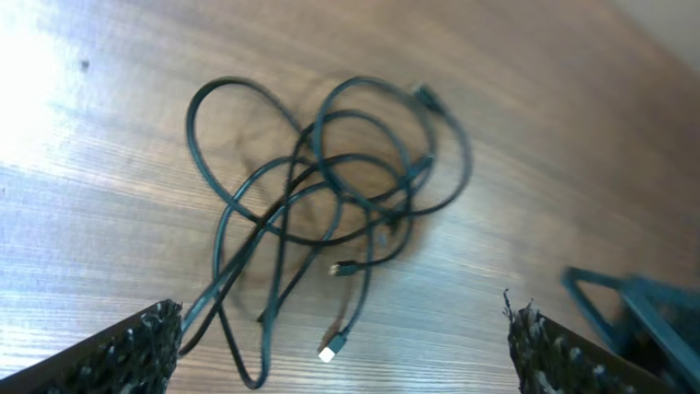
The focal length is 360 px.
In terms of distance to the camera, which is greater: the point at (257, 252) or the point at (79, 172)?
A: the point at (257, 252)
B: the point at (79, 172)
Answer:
A
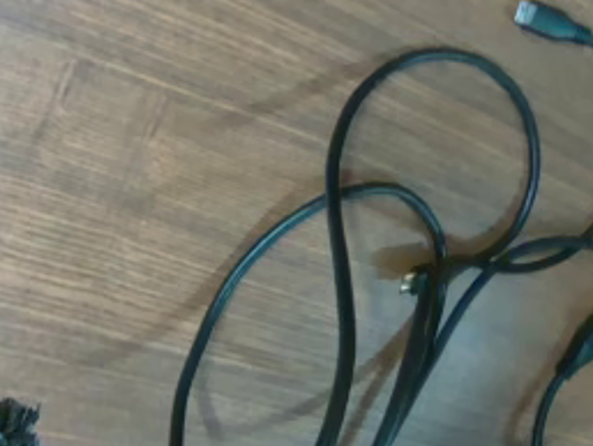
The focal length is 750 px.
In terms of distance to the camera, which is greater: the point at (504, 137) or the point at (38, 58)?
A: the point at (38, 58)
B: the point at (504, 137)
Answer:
B
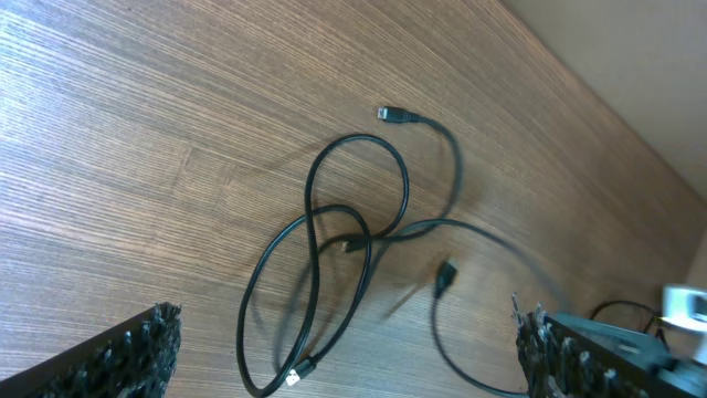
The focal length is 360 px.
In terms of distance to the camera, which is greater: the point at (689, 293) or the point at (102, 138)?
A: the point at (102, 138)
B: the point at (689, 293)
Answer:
B
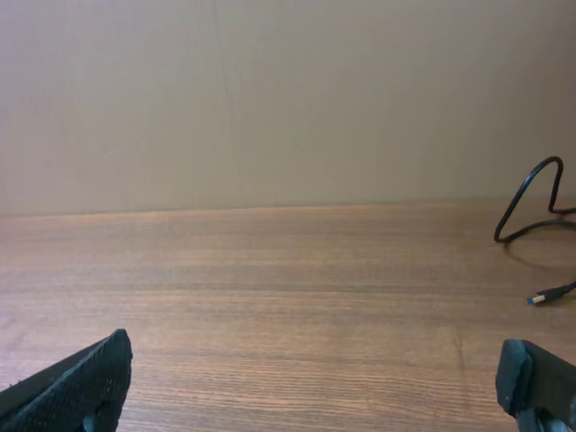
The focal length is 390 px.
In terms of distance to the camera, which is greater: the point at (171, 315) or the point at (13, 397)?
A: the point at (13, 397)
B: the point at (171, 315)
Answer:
B
